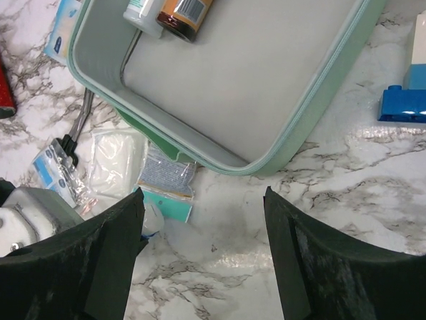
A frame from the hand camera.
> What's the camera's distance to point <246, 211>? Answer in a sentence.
The distance from the camera to point <246, 211> comes out to 0.292m.
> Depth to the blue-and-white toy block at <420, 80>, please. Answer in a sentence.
Seen from the camera, the blue-and-white toy block at <420, 80> lies at a depth of 0.205m.
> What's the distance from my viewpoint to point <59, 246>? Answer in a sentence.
The photo places point <59, 246> at a depth of 0.079m.
